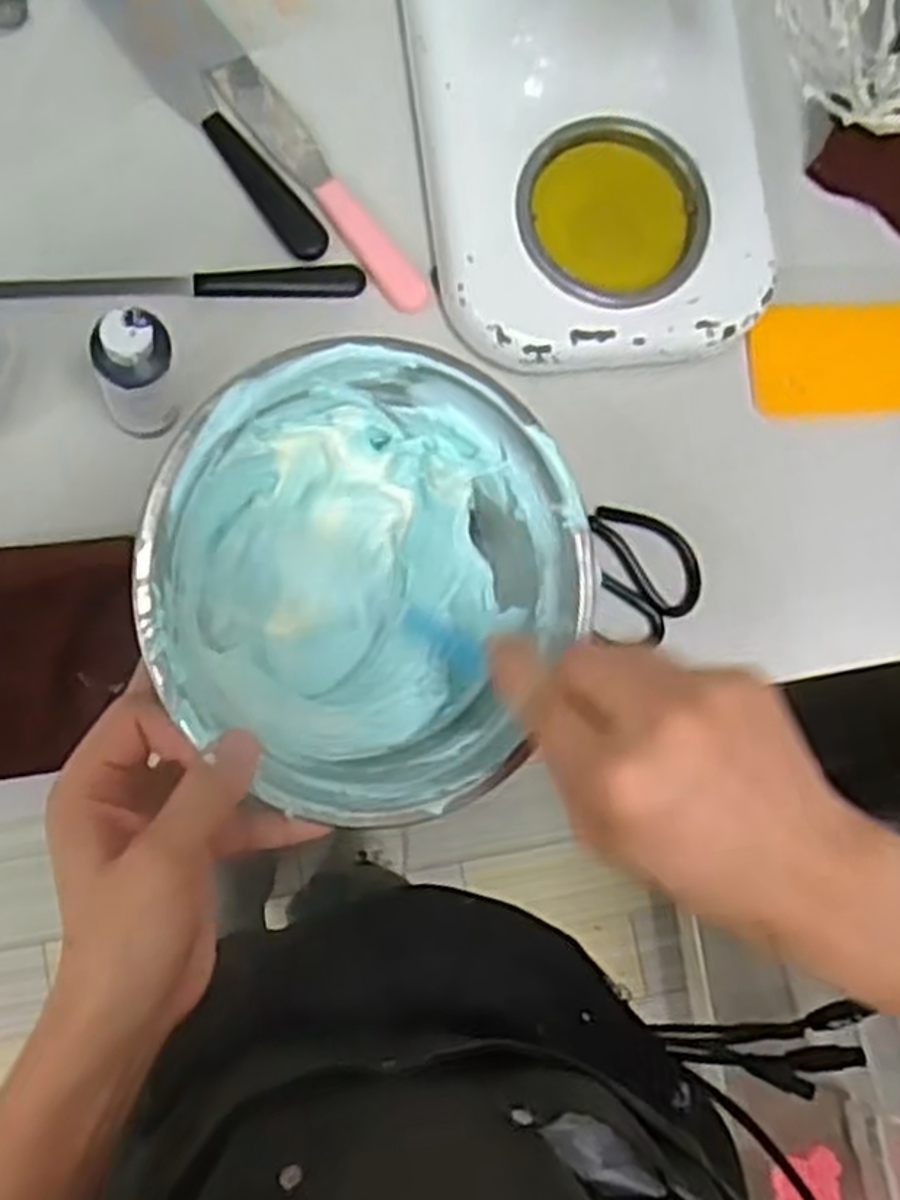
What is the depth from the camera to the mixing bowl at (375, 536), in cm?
42.9
